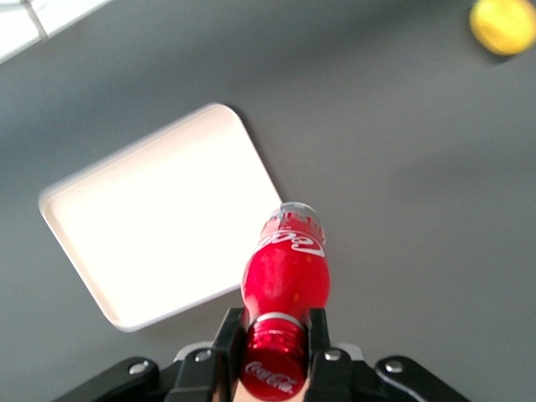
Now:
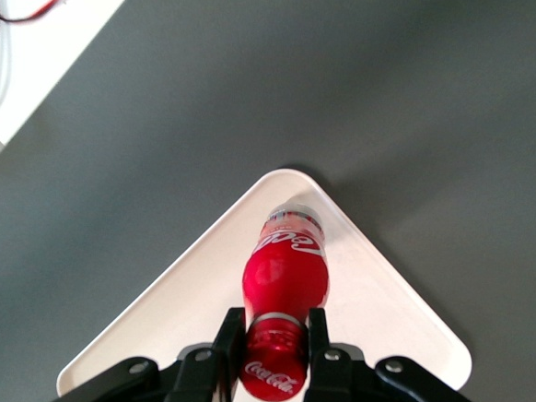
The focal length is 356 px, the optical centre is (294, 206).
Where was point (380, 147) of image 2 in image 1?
[281, 114]
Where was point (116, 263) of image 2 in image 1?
[103, 138]
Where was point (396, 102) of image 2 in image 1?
[296, 91]
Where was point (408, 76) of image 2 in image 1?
[307, 78]
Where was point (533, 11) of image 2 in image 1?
[381, 65]
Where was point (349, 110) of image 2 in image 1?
[269, 87]
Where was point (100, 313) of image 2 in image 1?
[84, 168]
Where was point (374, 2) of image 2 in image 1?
[299, 29]
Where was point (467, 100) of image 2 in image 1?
[335, 102]
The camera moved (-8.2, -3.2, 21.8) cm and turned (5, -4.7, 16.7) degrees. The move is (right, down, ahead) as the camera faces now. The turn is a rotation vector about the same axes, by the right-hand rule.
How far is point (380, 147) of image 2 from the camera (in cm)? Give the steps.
Match in image 1: (281, 114)
Lens distortion: small
Without the rotation = (281, 114) rotated by (-5, 4.7, -16.7) degrees = (289, 149)
Shift in x = 289 - 380 = -91 px
Pixels from centre = 289 - 294 = -5 px
Depth = (focal length * move right - pixels from centre * move ahead) / shift = (356 * (-8.2) - (-5) * 21.8) / (-91) = (-2919.2 - (-109)) / (-91) = -2810.2 / (-91) = 30.9 cm
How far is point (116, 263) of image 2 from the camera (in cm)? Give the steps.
Match in image 1: (103, 138)
Lens distortion: small
Without the rotation = (103, 138) rotated by (-5, 4.7, -16.7) degrees = (133, 222)
Shift in y = 222 - 263 = -41 px
Pixels from centre = 222 - 206 = 16 px
Depth = (focal length * move down - pixels from centre * move ahead) / shift = (356 * (-3.2) - 16 * 21.8) / (-41) = (-1139.2 - 348.8) / (-41) = -1488 / (-41) = 36.3 cm
